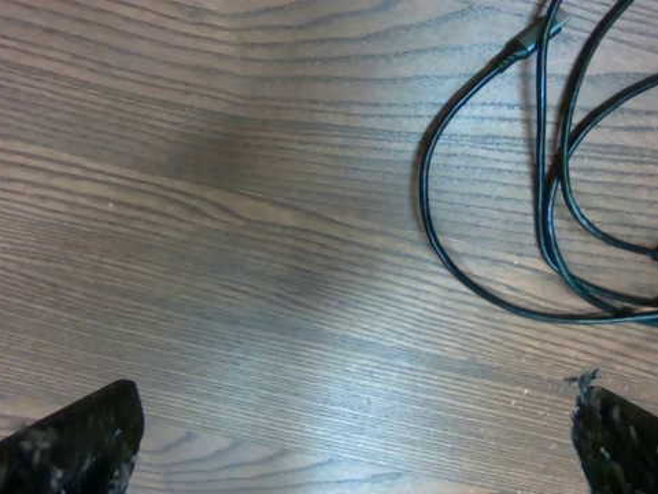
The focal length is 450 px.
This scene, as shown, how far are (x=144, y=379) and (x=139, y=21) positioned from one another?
0.207 metres

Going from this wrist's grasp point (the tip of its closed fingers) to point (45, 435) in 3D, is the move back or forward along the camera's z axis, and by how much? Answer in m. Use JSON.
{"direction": "back", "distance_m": 0.023}

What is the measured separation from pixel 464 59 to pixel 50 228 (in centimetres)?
24.8

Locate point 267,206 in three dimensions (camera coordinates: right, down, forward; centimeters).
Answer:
(-3.4, -2.3, 25.4)

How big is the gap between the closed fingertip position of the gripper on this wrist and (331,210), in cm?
16.7

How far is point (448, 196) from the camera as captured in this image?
246 mm

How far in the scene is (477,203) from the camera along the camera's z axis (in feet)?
0.806

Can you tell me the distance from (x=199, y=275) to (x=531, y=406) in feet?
0.739

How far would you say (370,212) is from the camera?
0.824 feet

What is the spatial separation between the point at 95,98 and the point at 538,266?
263mm

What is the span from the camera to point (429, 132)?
23.8 cm

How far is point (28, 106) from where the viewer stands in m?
0.248

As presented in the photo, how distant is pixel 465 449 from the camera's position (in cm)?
29.0

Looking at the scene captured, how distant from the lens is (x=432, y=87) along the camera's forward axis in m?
0.231

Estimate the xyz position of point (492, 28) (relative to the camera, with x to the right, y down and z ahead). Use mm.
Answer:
(84, -112, 221)

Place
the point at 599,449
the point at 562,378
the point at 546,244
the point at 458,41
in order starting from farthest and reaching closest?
the point at 562,378 → the point at 546,244 → the point at 458,41 → the point at 599,449

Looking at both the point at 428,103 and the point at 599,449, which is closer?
the point at 599,449

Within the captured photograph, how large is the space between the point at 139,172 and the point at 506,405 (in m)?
0.264

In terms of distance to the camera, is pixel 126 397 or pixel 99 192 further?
pixel 99 192

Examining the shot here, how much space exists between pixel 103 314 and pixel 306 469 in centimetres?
16.5

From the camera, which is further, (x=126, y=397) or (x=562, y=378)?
(x=562, y=378)

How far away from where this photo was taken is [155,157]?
0.251 metres

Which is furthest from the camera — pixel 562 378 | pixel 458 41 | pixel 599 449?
pixel 562 378

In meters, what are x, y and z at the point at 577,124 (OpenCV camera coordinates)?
(0.135, -0.067, 0.231)

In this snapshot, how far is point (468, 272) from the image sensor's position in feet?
0.844

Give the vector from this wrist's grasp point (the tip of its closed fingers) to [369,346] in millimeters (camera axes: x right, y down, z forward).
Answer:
(19, 27, 179)

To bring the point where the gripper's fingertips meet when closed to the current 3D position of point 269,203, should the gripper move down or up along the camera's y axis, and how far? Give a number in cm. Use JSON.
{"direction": "up", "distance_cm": 5.8}
